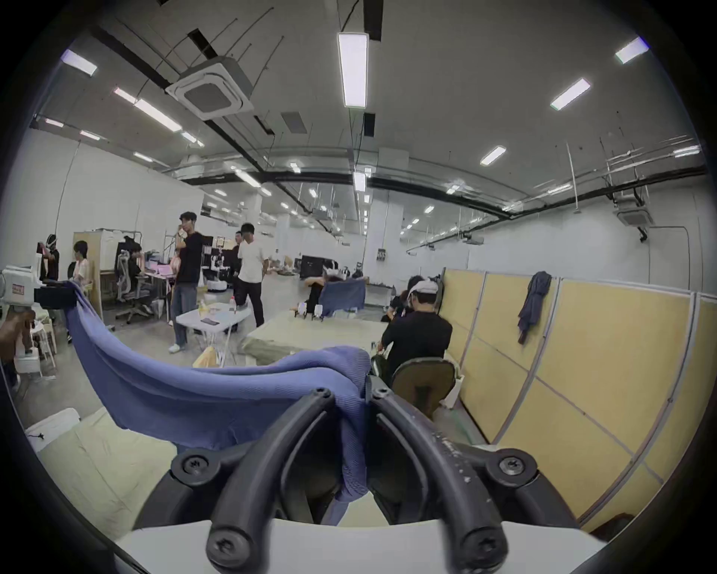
Depth of pixel x=257, y=136 from the viewer?
[1] 5.4 m [2] 2.7 m [3] 1.3 m
Answer: [1] 5.4 m
Quick one: depth of pixel x=366, y=340?
[1] 2.1 m [2] 1.2 m [3] 3.8 m
Answer: [1] 2.1 m
How far from the camera would you say pixel x=514, y=404 is?
[1] 0.5 m [2] 1.1 m
Answer: [2] 1.1 m
Can you measure pixel x=339, y=146 to pixel x=257, y=136?
[1] 4.1 m [2] 2.9 m
Answer: [2] 2.9 m
Which has the larger distance to the camera, pixel x=540, y=233 or pixel x=225, y=196?
[1] pixel x=540, y=233 [2] pixel x=225, y=196
Answer: [2] pixel x=225, y=196
What is the direct line distance between pixel x=540, y=233 and pixel x=276, y=142?
[1] 19.3 m [2] 9.9 m [3] 5.1 m
Answer: [2] 9.9 m
Depth reading at pixel x=276, y=142?
[1] 12.3 m [2] 2.8 m [3] 5.9 m [4] 25.7 m
Answer: [3] 5.9 m
